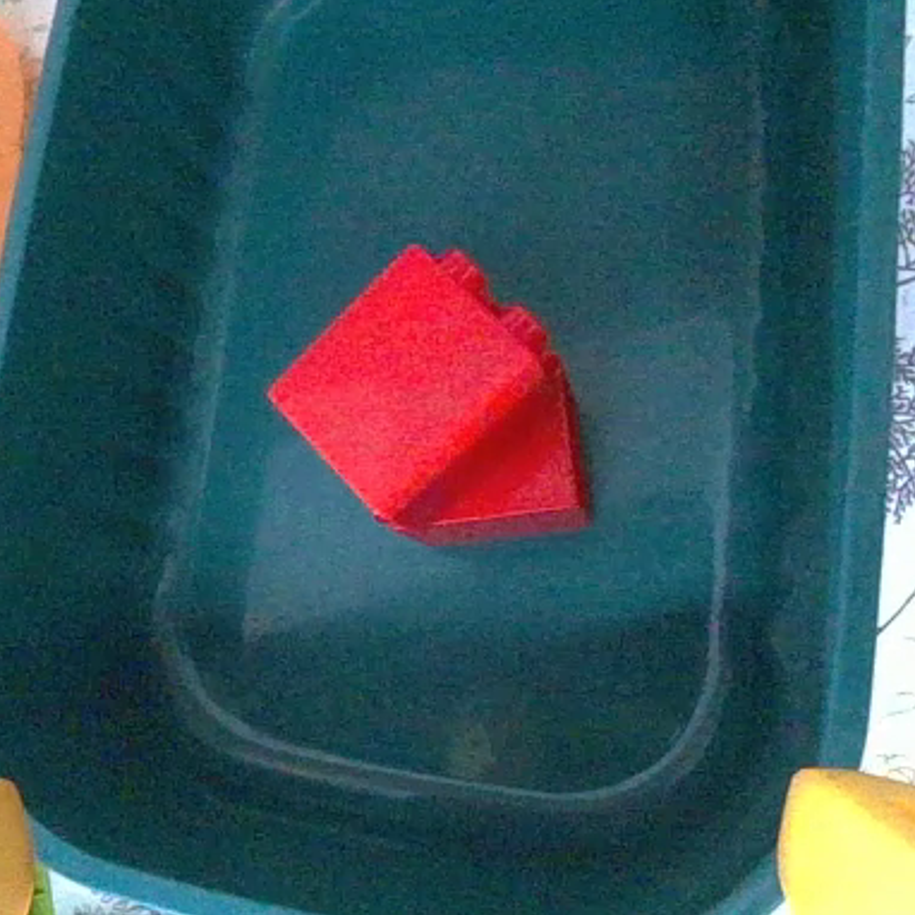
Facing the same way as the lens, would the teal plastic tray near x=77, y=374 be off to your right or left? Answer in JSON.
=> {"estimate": "left"}
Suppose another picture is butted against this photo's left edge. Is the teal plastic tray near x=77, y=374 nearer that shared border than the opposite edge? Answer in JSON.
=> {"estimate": "yes"}
